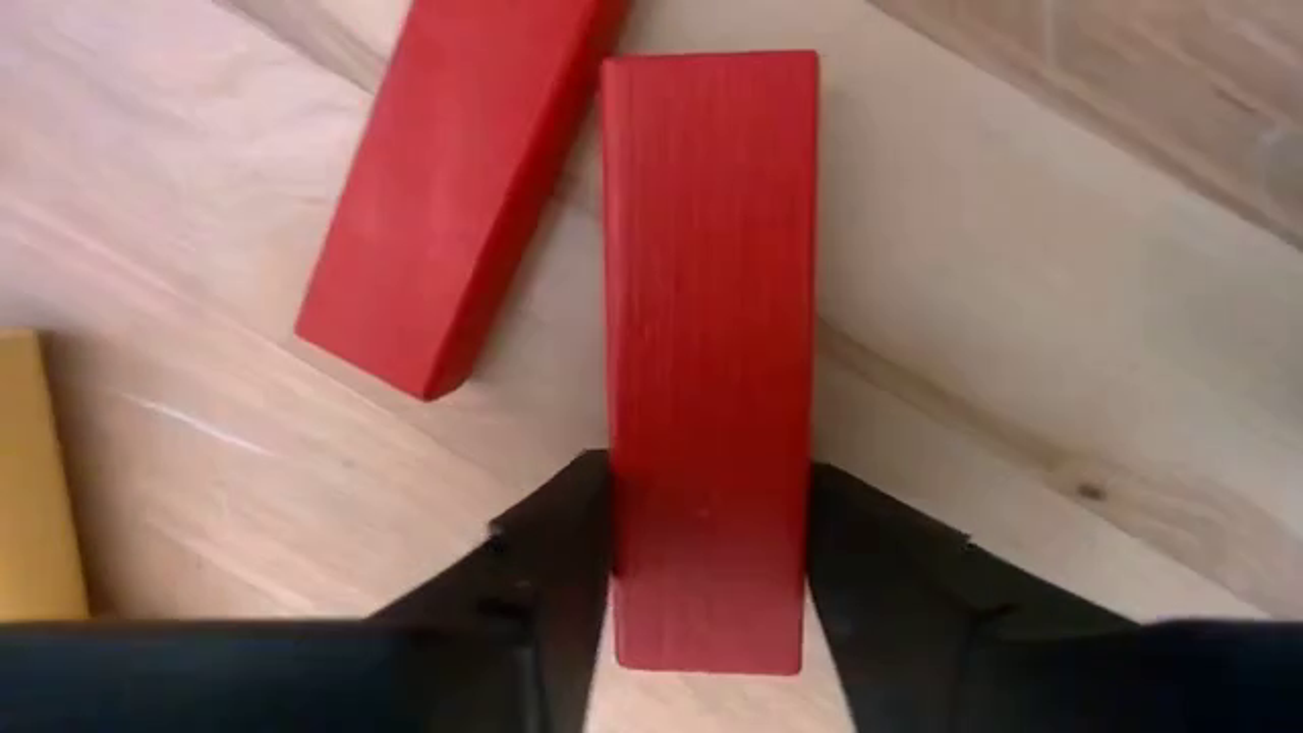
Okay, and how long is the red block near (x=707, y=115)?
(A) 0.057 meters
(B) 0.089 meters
B
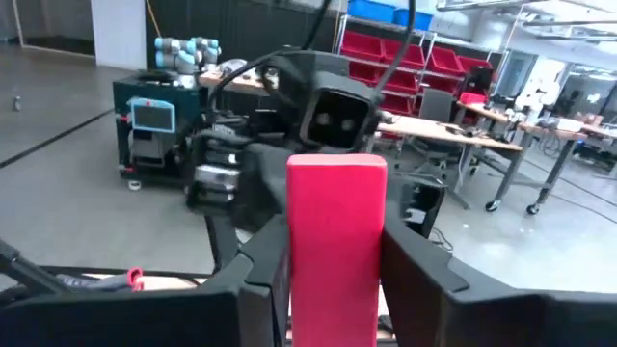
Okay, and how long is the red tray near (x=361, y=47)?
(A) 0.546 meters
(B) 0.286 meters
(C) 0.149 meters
A
